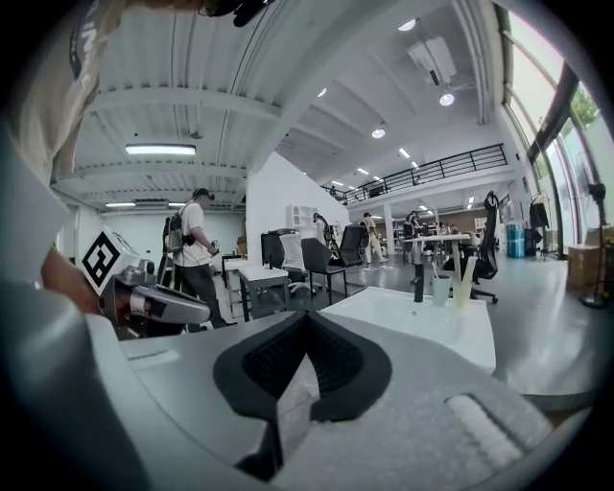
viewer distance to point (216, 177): 3.14 meters.
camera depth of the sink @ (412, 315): 0.42 meters.
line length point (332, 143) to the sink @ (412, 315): 7.28 meters.
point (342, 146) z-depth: 6.16 meters.
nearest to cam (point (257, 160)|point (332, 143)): Point (257, 160).
